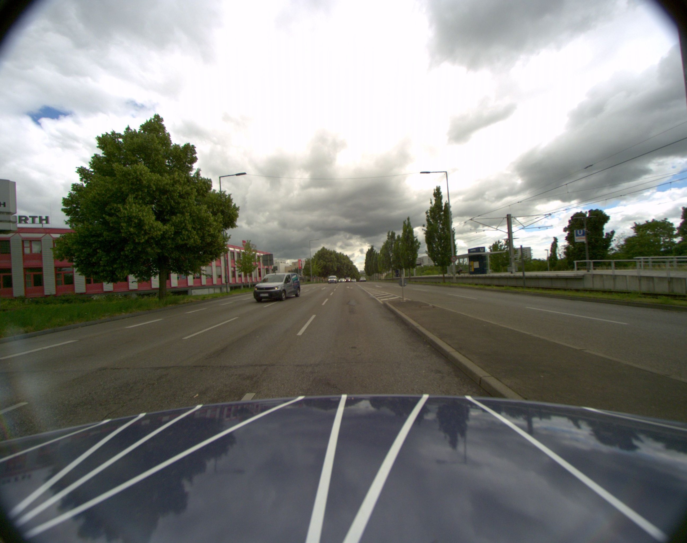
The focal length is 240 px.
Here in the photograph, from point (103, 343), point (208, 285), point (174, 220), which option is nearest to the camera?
point (103, 343)

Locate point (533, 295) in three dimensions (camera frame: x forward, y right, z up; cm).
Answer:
(1287, 1005, -114)

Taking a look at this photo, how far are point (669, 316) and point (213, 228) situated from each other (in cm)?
2030

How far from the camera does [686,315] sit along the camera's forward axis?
728cm

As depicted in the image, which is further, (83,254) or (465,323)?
(83,254)

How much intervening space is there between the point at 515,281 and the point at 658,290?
10.0m

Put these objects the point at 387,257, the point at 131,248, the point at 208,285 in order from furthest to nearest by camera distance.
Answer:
the point at 387,257
the point at 208,285
the point at 131,248

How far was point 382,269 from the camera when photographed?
193ft

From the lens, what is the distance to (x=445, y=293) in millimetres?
16429

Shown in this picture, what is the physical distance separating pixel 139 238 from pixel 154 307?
416 cm

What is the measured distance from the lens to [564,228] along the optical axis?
42.5 m

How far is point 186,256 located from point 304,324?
1236 centimetres

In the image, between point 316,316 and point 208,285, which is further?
point 208,285

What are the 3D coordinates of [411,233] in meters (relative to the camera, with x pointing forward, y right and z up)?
(36.37, 9.99, 6.07)

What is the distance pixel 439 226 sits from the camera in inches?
1007

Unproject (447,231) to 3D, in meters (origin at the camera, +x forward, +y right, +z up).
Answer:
(25.66, 10.85, 4.59)

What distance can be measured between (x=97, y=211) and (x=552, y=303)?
916 inches

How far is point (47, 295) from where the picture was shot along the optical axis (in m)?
25.1

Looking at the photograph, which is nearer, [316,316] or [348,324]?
[348,324]

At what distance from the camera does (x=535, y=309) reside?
937cm

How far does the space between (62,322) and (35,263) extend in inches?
1041

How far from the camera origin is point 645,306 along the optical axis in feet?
27.6

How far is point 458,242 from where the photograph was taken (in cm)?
2545
